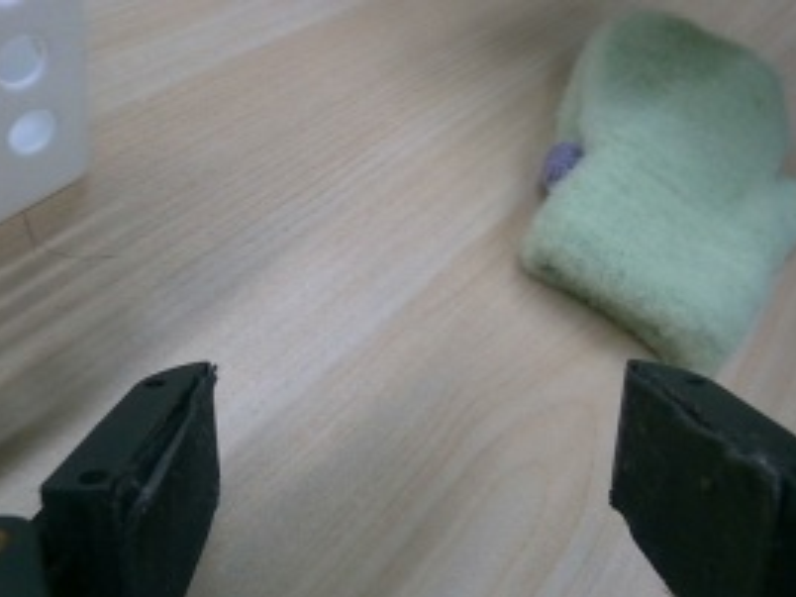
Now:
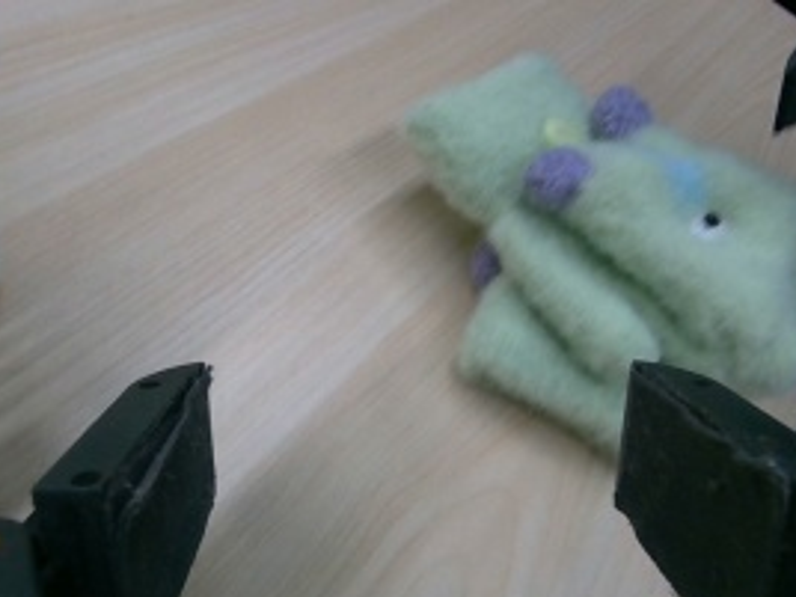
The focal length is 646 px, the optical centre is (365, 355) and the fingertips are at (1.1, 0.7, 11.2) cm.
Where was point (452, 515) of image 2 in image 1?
[530, 423]
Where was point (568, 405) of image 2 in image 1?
[631, 298]
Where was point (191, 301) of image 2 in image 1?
[272, 203]
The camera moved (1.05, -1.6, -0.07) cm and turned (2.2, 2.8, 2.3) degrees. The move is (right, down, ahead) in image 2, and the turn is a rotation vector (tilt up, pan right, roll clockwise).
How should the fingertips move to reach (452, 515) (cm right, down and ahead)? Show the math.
In image 1: (530, 423)
Lens distortion: small
Corrected for the turn = (530, 423) rotated by (-2.2, -2.8, -2.3) degrees = (500, 441)
Disparity in y = 441 - 515 = -74 px
Pixels from centre = 441 - 355 = 86 px
Depth = (focal length * move down - pixels from centre * move ahead) / disparity = (646 * (-1.6) - 86 * (-0.07)) / (-74) = (-1033.6 - (-6.02)) / (-74) = -1027.58 / (-74) = 13.9 cm
Right of the camera = (x - centre x) * depth / focal length = (452 - 365) * 13.9 / 646 = 1.9 cm
Down from the camera = (y - centre y) * depth / focal length = (515 - 355) * 13.9 / 646 = 3.4 cm
Offset = (right, down, depth) - fingertips = (1.9, 3.4, 13.9) - (1.1, 0.7, 11.2) = (0.8, 2.7, 2.7) cm
Would closing now pinch that exact spot? no
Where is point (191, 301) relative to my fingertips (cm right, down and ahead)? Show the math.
In image 1: (272, 203)
Lens distortion: small
Corrected for the turn = (272, 203) rotated by (-2.2, -2.8, -2.3) degrees = (235, 232)
Disparity in y = 232 - 301 = -69 px
Pixels from centre = 232 - 355 = -123 px
Depth = (focal length * move down - pixels from centre * move ahead) / disparity = (646 * (-1.6) - (-123) * (-0.07)) / (-69) = (-1033.6 - 8.61) / (-69) = -1042.21 / (-69) = 15.1 cm
Right of the camera = (x - centre x) * depth / focal length = (191 - 365) * 15.1 / 646 = -4.1 cm
Down from the camera = (y - centre y) * depth / focal length = (301 - 355) * 15.1 / 646 = -1.3 cm
Offset = (right, down, depth) - fingertips = (-4.1, -1.3, 15.1) - (1.1, 0.7, 11.2) = (-5.2, -2.0, 3.9) cm
Would closing now pinch that exact spot? no
